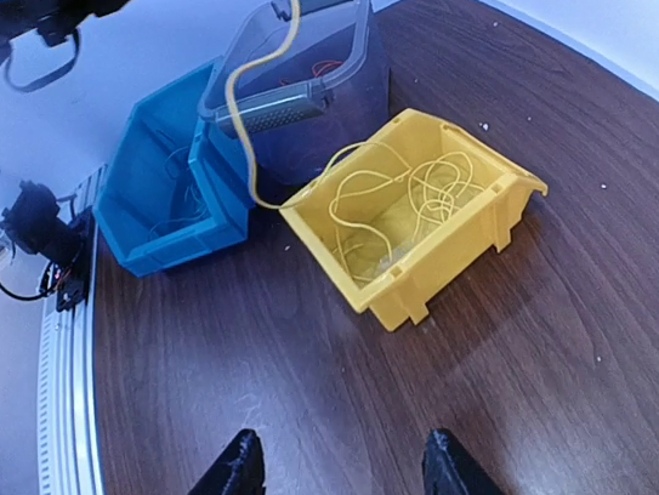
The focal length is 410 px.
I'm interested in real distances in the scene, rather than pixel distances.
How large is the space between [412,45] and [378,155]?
11.31 inches

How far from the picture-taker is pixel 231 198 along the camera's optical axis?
40.4cm

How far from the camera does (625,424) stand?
20.9 cm

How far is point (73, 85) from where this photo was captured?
22.61 inches

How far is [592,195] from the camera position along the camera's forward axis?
30.4 centimetres

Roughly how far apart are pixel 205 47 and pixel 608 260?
65.8 cm

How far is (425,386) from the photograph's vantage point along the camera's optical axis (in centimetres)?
28.5

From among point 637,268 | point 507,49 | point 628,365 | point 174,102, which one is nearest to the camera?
point 628,365

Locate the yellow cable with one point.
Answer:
(429, 180)

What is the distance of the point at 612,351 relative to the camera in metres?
0.239

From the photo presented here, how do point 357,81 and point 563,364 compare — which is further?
point 357,81

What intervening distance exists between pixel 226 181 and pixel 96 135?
0.437 metres

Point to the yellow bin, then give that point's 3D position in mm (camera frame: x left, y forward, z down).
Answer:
(429, 277), at (-69, 283, 21)

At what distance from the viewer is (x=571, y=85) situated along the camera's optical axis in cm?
37.4

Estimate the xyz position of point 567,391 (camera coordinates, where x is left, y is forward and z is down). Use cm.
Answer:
(-16.3, 24.0, 10.1)

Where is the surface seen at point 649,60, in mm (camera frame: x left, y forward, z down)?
(-349, 320, -201)

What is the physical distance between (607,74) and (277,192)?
0.406 m

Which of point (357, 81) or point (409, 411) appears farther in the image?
point (357, 81)

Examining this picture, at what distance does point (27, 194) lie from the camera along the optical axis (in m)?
0.462
